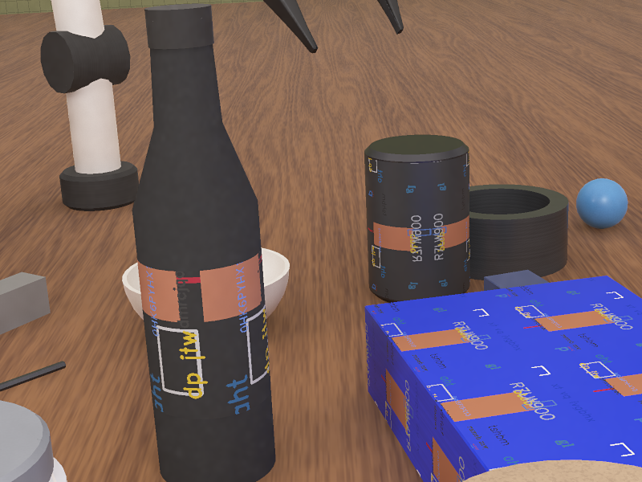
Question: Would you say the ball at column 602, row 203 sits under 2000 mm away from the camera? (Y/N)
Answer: Y

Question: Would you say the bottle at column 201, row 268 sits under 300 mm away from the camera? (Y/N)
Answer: N

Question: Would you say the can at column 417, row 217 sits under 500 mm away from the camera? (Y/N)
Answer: N

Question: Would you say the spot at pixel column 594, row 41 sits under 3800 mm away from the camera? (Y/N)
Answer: Y

